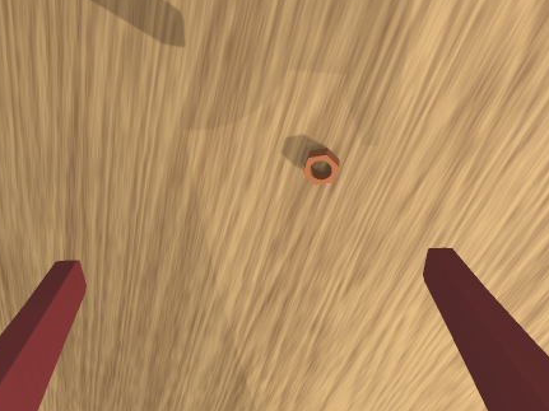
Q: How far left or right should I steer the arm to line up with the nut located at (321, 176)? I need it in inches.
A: 1.2 in right or so.
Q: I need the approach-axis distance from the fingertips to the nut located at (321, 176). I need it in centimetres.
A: Approx. 6.1 cm.
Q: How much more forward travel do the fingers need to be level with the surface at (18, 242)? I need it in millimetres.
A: The surface at (18, 242) is 105 mm ahead.
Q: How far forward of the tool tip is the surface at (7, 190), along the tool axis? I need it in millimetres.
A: 103 mm.
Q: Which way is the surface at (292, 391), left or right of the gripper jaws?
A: My answer: right.
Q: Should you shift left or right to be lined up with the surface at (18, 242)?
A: Left, that's it.
